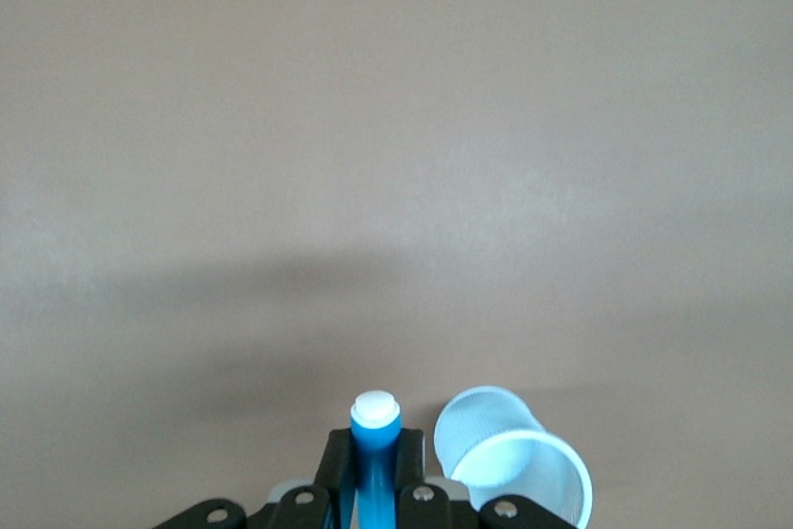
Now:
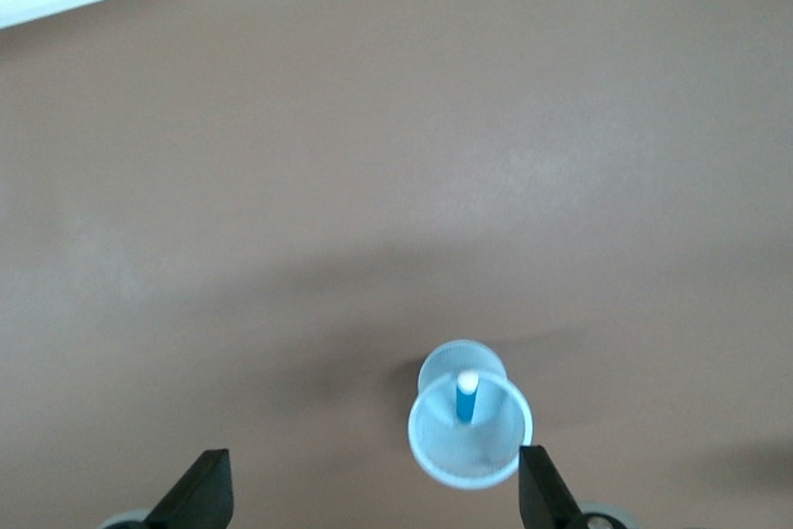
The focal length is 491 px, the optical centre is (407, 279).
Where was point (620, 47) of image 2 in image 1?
[699, 87]
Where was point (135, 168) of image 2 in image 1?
[116, 142]
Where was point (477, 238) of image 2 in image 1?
[522, 276]
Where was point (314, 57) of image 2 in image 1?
[358, 42]
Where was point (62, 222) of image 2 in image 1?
[6, 194]
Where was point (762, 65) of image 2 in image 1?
out of view
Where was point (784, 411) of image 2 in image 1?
out of view
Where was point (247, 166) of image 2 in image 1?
[260, 158]
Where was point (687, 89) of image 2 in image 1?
[762, 142]
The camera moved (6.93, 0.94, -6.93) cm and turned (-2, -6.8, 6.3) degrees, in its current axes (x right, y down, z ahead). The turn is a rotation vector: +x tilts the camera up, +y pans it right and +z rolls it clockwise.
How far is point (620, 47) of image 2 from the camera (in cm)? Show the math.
Same point in image 1: (699, 87)
Lens distortion: small
Corrected for the turn = (699, 87) rotated by (2, 6.8, -6.3) degrees = (763, 13)
Parallax in x = 763 - 620 = 143 px
Pixels from centre = 763 - 407 = 356 px
Depth = (focal length · move right - pixels from centre · move ahead) / parallax = (491 · 6.93 - 356 · (-6.93)) / 143 = (3402.63 - (-2467.08)) / 143 = 5869.71 / 143 = 41.0 cm
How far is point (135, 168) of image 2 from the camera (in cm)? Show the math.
Same point in image 1: (116, 142)
Lens distortion: small
Corrected for the turn = (116, 142) rotated by (2, 6.8, -6.3) degrees = (175, 160)
Parallax in x = 175 - 135 = 40 px
Pixels from centre = 175 - 407 = -232 px
Depth = (focal length · move right - pixels from centre · move ahead) / parallax = (491 · 6.93 - (-232) · (-6.93)) / 40 = (3402.63 - 1607.76) / 40 = 1794.87 / 40 = 44.9 cm
